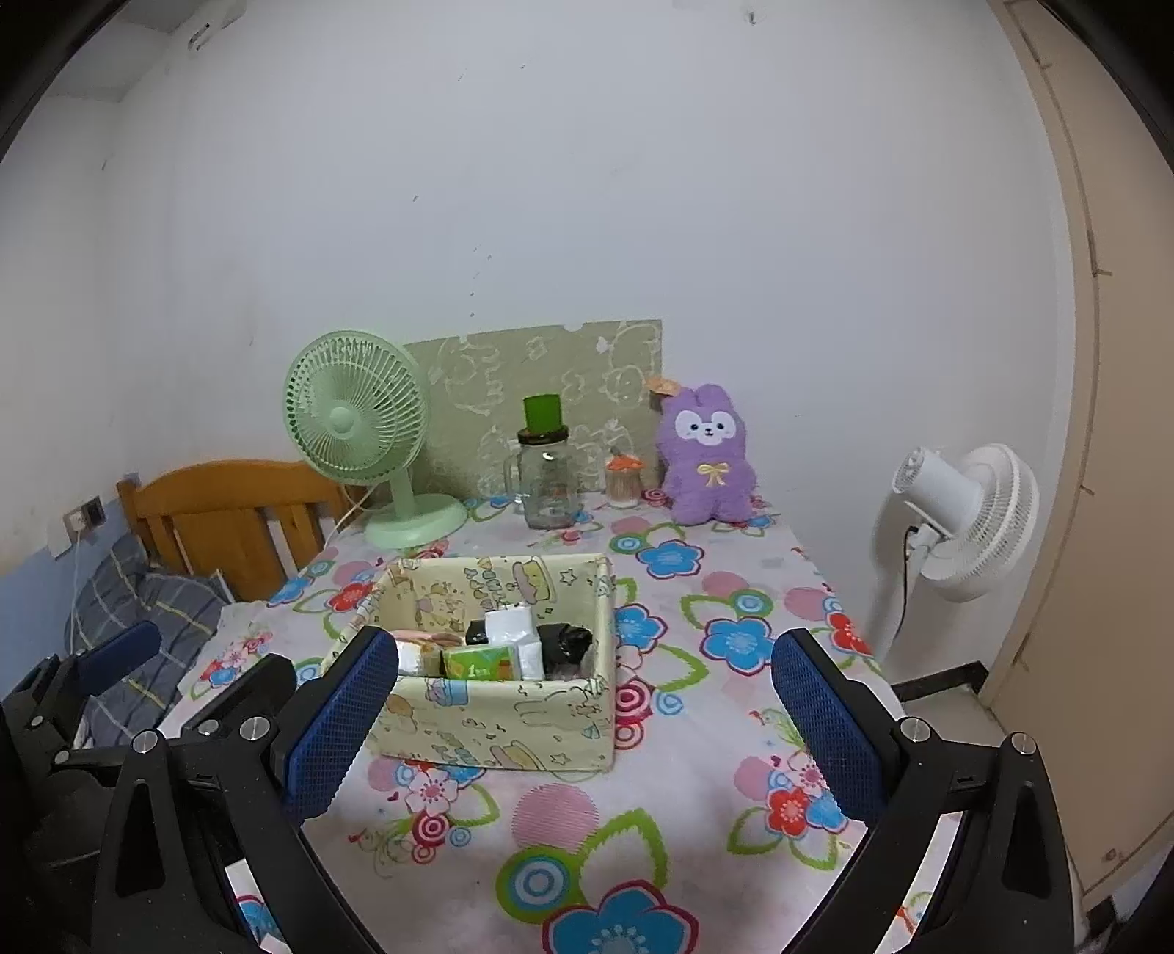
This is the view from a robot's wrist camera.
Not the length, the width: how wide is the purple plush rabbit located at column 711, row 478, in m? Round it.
0.12 meters

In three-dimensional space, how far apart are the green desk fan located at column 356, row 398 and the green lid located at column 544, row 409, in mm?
249 millimeters

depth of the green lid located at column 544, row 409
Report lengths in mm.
601 millimeters

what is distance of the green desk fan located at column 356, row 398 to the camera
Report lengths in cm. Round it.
50 centimeters

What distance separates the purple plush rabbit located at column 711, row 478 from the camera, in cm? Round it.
61 centimeters

